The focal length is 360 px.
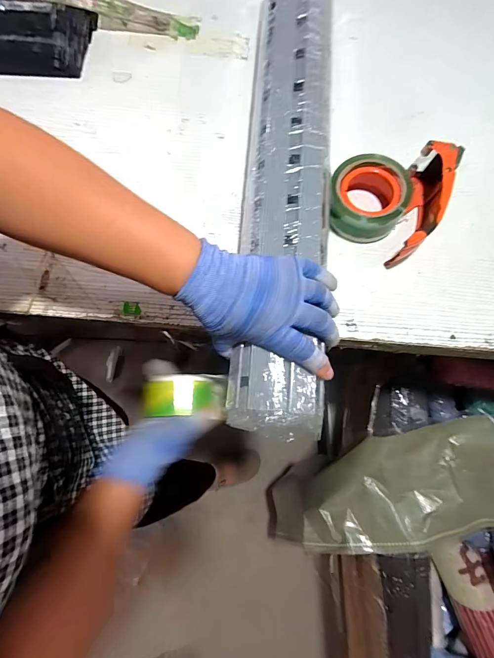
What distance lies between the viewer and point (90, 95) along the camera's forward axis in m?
0.520

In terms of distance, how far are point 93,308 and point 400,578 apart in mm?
691

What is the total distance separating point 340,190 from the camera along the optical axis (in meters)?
0.439

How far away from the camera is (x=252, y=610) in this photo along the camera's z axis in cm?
118.7

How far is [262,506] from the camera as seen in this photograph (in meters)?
1.122

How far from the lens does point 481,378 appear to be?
2.475ft

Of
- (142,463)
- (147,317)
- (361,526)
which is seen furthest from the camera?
(361,526)

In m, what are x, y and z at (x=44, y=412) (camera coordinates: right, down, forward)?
(-0.219, 0.091, 0.388)

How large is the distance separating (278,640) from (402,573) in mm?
933

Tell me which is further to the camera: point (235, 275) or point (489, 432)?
point (489, 432)

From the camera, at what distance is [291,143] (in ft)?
1.316

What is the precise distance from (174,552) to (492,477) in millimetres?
991

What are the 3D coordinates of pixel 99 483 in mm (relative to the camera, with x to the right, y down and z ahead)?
(-146, 154, 356)

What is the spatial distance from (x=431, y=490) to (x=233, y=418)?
0.461m

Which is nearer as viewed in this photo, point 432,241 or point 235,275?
point 235,275

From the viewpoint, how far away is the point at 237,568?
1.206 meters

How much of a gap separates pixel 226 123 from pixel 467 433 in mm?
636

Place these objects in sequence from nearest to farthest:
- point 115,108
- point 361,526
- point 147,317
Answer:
1. point 147,317
2. point 115,108
3. point 361,526

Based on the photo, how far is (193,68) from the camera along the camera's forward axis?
21.18 inches

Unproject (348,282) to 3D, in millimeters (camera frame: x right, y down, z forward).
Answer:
(128, -58, 453)

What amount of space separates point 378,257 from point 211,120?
302 mm

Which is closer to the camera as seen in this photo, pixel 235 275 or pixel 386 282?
pixel 235 275

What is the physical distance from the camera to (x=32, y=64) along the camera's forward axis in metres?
0.515
